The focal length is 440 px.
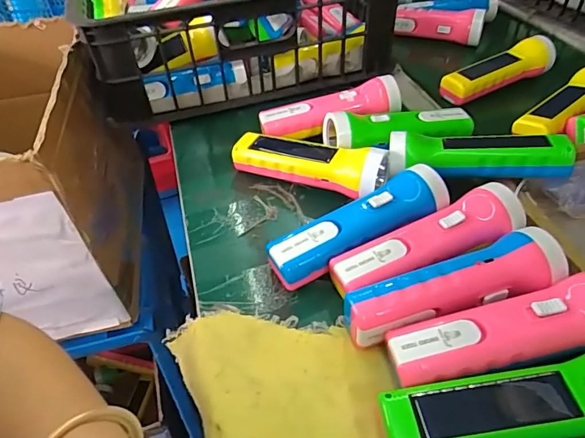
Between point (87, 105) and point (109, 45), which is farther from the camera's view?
point (87, 105)

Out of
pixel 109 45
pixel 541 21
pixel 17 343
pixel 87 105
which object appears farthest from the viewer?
pixel 541 21

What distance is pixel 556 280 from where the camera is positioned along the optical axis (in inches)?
12.32

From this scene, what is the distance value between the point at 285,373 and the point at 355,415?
0.06 m

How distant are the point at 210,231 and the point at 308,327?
0.14m

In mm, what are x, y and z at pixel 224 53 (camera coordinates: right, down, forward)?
(-82, -201, 536)

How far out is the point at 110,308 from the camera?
0.52m

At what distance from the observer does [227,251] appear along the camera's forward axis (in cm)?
41.1

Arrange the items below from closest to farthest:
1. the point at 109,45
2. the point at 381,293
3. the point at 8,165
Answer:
the point at 381,293
the point at 8,165
the point at 109,45

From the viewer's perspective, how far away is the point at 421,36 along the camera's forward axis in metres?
0.72

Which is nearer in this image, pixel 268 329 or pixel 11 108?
pixel 268 329

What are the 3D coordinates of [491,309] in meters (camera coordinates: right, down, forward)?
(0.136, 0.062, 0.303)

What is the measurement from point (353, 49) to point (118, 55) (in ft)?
0.95

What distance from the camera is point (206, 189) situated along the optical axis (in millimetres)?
470

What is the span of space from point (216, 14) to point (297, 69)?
131 mm

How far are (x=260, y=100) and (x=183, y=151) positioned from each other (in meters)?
0.13

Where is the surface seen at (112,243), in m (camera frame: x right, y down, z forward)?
(-0.212, 0.029, 0.521)

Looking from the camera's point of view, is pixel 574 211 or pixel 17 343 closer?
pixel 17 343

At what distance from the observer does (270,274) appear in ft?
1.26

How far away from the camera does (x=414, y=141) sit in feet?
1.41

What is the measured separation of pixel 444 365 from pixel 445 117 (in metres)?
0.30

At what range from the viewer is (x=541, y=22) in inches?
30.00

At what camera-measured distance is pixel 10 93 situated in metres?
0.67
